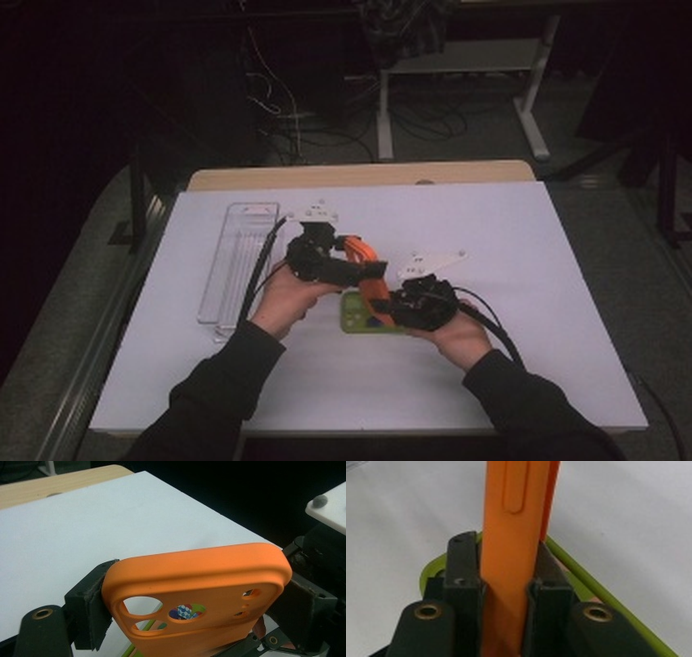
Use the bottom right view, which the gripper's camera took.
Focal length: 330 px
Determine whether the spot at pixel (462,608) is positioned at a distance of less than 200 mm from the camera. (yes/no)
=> Yes.
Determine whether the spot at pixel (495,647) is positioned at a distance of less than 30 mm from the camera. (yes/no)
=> No.
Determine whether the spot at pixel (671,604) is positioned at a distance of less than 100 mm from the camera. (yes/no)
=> No.
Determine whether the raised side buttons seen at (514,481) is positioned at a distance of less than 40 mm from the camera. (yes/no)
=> No.
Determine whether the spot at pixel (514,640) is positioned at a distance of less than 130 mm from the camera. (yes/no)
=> Yes.
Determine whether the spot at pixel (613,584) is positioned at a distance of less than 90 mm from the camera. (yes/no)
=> No.
